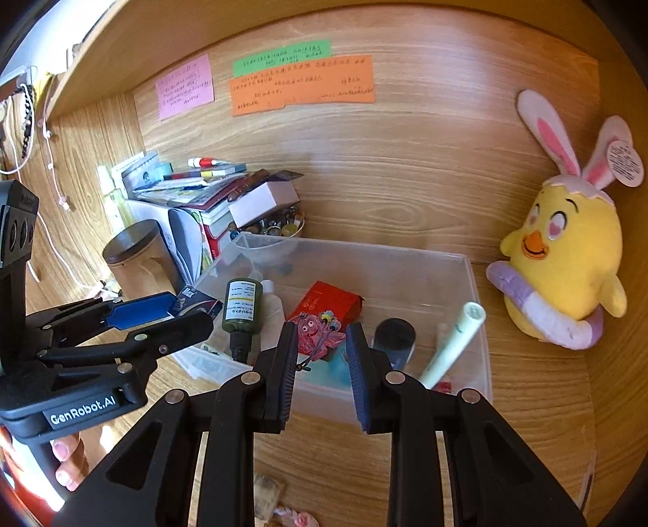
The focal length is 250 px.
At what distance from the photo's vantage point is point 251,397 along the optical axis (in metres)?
0.068

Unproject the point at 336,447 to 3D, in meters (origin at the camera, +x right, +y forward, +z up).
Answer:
(0.014, 0.166, -0.145)

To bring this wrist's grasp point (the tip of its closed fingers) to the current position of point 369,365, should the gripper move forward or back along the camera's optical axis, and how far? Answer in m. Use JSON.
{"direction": "back", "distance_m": 0.047}

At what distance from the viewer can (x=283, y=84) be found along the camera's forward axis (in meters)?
0.263

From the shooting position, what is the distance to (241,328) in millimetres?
231

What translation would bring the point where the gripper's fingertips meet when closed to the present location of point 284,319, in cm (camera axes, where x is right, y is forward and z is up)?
(-3.8, 13.0, -1.6)

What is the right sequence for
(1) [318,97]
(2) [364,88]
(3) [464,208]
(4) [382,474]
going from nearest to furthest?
(4) [382,474], (2) [364,88], (1) [318,97], (3) [464,208]

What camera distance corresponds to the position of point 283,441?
17.3 centimetres

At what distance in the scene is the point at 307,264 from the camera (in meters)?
0.290

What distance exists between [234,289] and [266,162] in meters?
0.208

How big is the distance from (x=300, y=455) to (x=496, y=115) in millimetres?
399

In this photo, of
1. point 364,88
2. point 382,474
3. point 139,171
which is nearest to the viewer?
point 382,474

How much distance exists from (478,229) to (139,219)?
19.16 inches

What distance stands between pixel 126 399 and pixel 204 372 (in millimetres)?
146

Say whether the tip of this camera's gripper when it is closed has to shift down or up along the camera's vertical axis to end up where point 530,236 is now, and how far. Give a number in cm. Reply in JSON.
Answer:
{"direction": "up", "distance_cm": 7.0}

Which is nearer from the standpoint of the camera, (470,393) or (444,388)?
(470,393)

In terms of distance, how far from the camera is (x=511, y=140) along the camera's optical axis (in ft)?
0.669

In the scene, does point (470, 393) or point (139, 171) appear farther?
point (139, 171)

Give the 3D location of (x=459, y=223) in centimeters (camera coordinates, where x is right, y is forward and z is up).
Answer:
(19.1, 30.0, 6.2)

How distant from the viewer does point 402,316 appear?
26.6 centimetres

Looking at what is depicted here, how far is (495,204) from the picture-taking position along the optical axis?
262 millimetres

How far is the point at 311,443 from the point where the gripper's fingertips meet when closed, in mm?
115

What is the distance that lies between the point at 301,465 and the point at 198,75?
1.683 ft

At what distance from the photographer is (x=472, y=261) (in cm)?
32.3

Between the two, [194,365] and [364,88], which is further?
[364,88]

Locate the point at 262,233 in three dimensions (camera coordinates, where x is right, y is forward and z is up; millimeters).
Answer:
(-76, 327, 48)

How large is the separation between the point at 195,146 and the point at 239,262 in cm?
25.3
